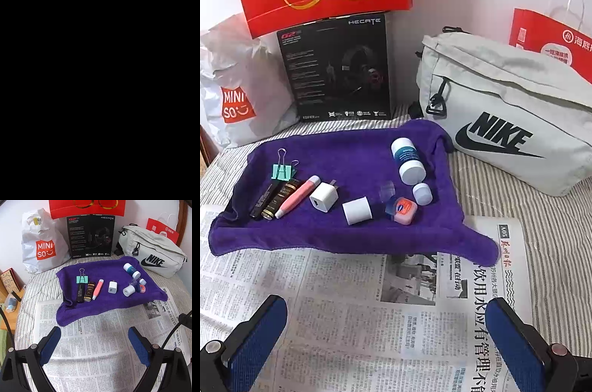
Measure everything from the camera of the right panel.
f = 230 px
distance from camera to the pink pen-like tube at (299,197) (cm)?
32.3
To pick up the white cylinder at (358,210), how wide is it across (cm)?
3.2
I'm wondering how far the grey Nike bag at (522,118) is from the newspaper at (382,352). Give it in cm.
34.9
